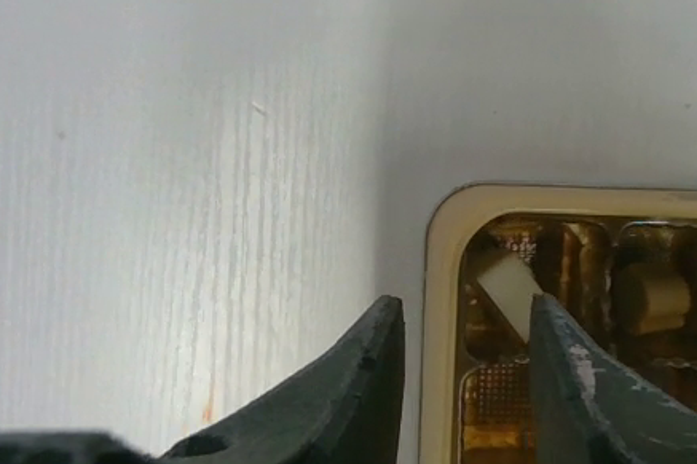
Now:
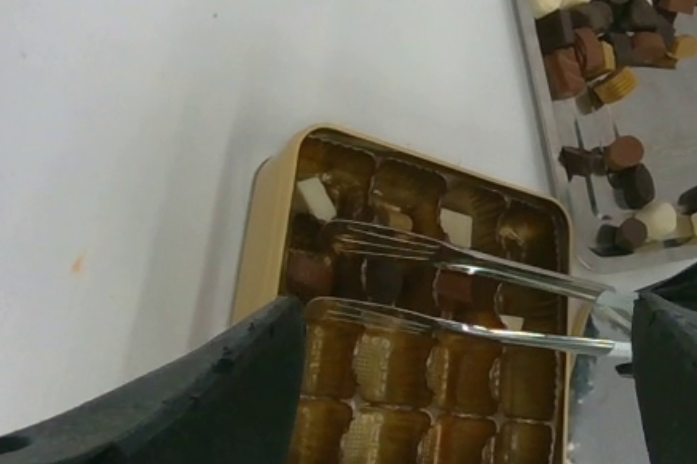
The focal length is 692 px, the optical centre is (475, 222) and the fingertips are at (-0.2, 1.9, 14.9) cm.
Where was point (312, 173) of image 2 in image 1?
[499, 255]
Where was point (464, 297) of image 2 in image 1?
out of view
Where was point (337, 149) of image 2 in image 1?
[537, 223]
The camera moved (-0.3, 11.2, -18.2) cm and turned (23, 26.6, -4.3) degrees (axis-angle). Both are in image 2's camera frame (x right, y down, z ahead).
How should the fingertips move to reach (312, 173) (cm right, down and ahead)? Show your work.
Same point in image 1: (499, 255)
Lens distortion: small
Without the rotation = (499, 255) rotated by (-23, -26.6, 4.3) degrees = (119, 570)
Disparity in y = 570 - 173 = 397 px
Pixels from centre = 570 - 222 = 348 px
Depth = (focal length · move down - pixels from centre · move ahead) / disparity = (692 · 11.2 - 348 · (-18.2)) / 397 = (7750.4 - (-6333.6)) / 397 = 14084 / 397 = 35.5 cm
Right of the camera = (x - centre x) · depth / focal length = (312 - 475) · 35.5 / 692 = -8.4 cm
Down from the camera = (y - centre y) · depth / focal length = (173 - 222) · 35.5 / 692 = -2.5 cm
From the fingertips = (right, down, depth) - fingertips = (-8.4, -2.5, 35.5) - (-0.2, 1.9, 14.9) = (-8.2, -4.4, 20.6) cm
Between the fingers? no
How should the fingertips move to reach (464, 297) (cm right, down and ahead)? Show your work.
Same point in image 1: out of view, so can't triangulate
Depth by eye ≈ 39.1 cm
Right of the camera = (x - centre x) · depth / focal length = (464 - 475) · 39.1 / 692 = -0.6 cm
Down from the camera = (y - centre y) · depth / focal length = (297 - 222) · 39.1 / 692 = 4.2 cm
From the fingertips = (right, down, depth) - fingertips = (-0.6, 4.2, 39.1) - (-0.2, 1.9, 14.9) = (-0.4, 2.3, 24.2) cm
Between the fingers? no
